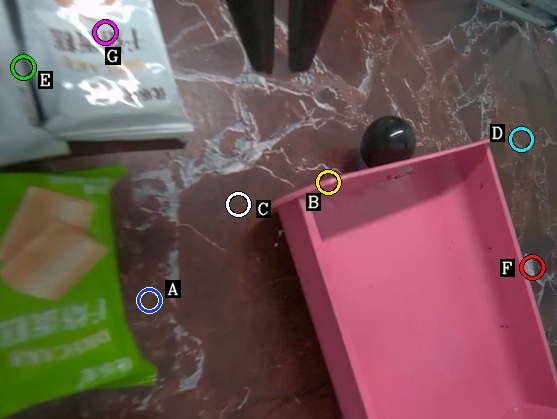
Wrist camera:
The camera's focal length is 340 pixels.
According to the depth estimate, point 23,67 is 11.5 cm from the camera.
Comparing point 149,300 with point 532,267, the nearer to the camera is point 149,300.
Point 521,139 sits 36.3 cm from the camera.
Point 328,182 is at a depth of 13.8 cm.
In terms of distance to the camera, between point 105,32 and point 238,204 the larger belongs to point 238,204.
